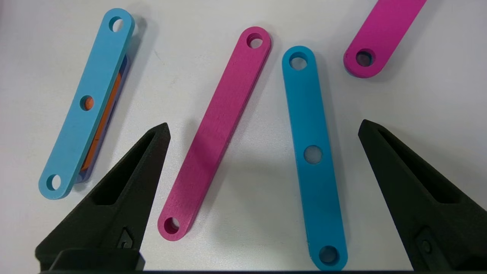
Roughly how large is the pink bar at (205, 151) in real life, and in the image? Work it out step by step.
Real size ≈ 12.7 cm
Edge pixels: (167, 239), (261, 28)
Apparent size = √((261 − 167)² + (239 − 28)²) = 231 px
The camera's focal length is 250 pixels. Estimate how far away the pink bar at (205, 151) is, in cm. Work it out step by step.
Depth = focal length × real size / apparent size = 250 × 12.7 / 231 = 13.7 cm
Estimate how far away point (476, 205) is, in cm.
7.5
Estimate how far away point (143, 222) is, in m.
0.093
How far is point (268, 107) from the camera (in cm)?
13.9
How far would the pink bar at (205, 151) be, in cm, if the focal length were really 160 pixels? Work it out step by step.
Depth = focal length × real size / apparent size = 160 × 12.7 / 231 = 8.8 cm
